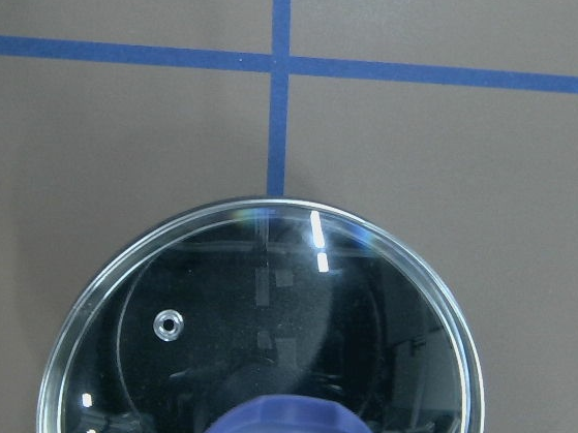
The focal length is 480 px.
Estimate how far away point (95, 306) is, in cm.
20.5
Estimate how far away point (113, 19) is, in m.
0.256
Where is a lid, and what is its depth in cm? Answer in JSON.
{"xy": [175, 313], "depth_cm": 24.2}
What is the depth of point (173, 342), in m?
0.243
